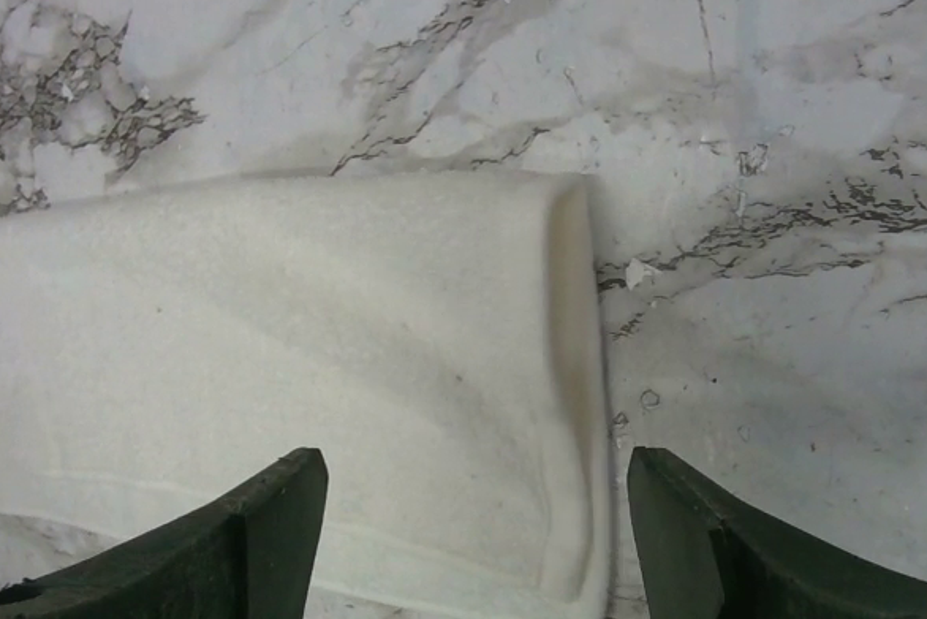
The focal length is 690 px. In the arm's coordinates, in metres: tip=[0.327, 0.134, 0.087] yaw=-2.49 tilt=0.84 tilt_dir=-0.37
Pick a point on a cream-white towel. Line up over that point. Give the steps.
Cream-white towel: at (102, 349)
Spot straight below the gripper: (604, 397)
Error right in the image: about -0.251 m
Error up in the image: about -0.001 m
Image right, in the arm's axes = (cos(yaw), sin(yaw)) = (cos(-2.49), sin(-2.49)) = (-0.795, -0.606)
Image up, in the arm's axes = (-sin(yaw), cos(yaw)) = (0.606, -0.795)
Move = error right * image right + error up * image up = -0.251 * (-0.795, -0.606) + (-0.001) * (0.606, -0.795) = (0.199, 0.153) m
Goal = tip + move = (0.327, 0.134) + (0.199, 0.153) = (0.526, 0.287) m
Distance to move = sqrt(0.199^2 + 0.153^2) = 0.251 m
Lined up already (within 0.02 m)? 0.251 >= 0.02, so no
